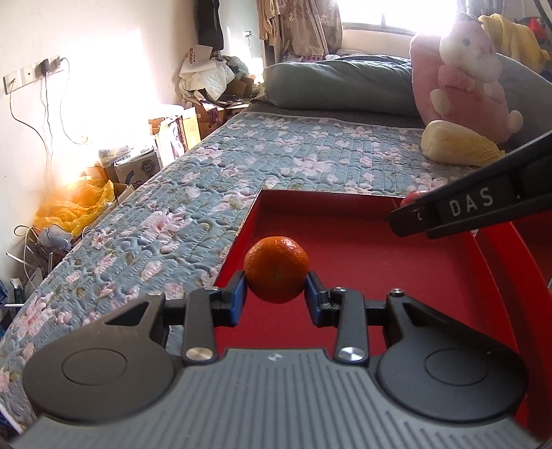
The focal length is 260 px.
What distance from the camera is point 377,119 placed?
25.32 inches

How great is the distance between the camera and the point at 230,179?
0.398 metres

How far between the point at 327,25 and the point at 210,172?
2187 mm

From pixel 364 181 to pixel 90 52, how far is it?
1.462 m

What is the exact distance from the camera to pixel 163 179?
41.3 cm

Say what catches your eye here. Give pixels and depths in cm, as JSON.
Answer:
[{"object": "red tray", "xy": [362, 242], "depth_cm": 26.6}]

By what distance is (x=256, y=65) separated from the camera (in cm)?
202.3

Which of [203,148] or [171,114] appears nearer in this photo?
[203,148]

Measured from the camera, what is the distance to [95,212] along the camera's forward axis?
2.753 ft

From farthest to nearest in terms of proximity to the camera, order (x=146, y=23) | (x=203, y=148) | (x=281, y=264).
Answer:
(x=146, y=23) → (x=203, y=148) → (x=281, y=264)

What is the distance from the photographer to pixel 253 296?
219mm

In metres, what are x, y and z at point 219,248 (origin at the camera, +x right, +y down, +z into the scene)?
(-0.062, 0.033, 0.274)

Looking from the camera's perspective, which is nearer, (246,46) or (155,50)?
(155,50)

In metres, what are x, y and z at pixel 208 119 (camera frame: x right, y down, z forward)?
(-0.474, -0.685, 1.662)

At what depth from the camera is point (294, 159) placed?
17.55 inches

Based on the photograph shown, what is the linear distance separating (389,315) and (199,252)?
0.221m

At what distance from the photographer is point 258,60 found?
1988mm

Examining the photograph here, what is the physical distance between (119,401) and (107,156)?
1.221 meters
